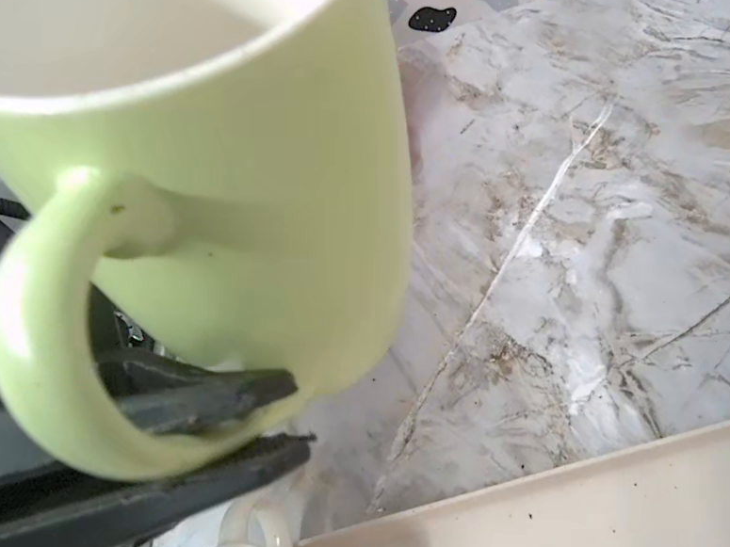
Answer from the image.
closer to camera (the spot at (574,504) vs the spot at (88,27)): The spot at (88,27).
Distance (the spot at (574,504), the spot at (399,158)): 25.9 centimetres.
farther from lens, the spot at (109,187) or the spot at (475,421): The spot at (475,421).
camera range to the spot at (380,46): 12.3 centimetres.
depth of the spot at (145,248): 11.6 centimetres.
the spot at (475,421) to the spot at (109,187) dist: 31.1 centimetres.
